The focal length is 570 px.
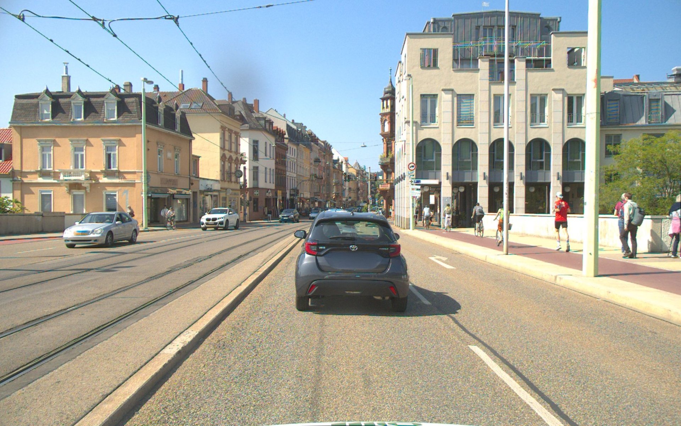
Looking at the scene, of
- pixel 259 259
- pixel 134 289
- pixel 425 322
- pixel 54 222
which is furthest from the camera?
pixel 54 222

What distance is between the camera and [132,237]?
26.0 m

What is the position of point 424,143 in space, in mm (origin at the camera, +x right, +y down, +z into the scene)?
(6608, -5308, 48397)

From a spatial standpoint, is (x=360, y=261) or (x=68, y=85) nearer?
(x=360, y=261)

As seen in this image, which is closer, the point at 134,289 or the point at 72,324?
the point at 72,324

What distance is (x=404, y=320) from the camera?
816 cm

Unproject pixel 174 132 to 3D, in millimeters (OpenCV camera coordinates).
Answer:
(-15814, -6721, 52679)

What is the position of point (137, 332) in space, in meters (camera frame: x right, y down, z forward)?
(-2.47, 1.38, 6.77)

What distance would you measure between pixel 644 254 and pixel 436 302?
10020 millimetres

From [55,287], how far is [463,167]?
3767 cm

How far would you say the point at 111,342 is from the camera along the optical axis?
20.7 feet

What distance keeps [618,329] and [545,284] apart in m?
4.63

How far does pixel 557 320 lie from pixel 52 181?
4800 centimetres

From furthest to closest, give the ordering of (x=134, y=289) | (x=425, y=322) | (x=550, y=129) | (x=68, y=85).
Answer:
1. (x=68, y=85)
2. (x=550, y=129)
3. (x=134, y=289)
4. (x=425, y=322)

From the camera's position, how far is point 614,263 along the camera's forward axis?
14.6 meters

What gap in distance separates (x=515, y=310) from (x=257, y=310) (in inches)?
159

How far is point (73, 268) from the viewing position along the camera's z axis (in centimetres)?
1443

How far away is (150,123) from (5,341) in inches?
1762

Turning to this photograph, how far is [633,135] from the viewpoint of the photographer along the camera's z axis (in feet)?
149

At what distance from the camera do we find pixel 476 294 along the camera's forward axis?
35.2 ft

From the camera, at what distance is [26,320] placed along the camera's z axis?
7.57 metres

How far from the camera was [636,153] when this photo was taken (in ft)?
127

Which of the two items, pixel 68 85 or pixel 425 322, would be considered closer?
pixel 425 322
